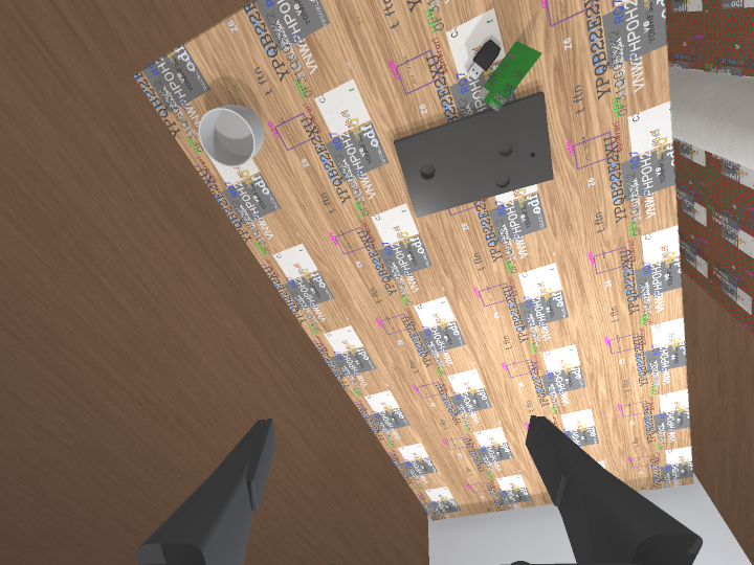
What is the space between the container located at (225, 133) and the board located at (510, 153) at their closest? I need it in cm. 15
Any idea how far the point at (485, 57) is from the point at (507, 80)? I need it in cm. 4
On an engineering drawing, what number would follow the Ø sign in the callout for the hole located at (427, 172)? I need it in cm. 2
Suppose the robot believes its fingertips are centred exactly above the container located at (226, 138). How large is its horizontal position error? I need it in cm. 20
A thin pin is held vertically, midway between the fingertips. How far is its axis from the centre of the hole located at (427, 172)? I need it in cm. 4
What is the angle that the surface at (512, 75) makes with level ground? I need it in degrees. 73
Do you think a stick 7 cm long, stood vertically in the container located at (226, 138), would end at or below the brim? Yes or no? No.
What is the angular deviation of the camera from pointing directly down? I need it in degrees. 33
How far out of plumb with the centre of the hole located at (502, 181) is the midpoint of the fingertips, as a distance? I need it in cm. 12
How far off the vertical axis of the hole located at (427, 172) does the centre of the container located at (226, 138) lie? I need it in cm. 23
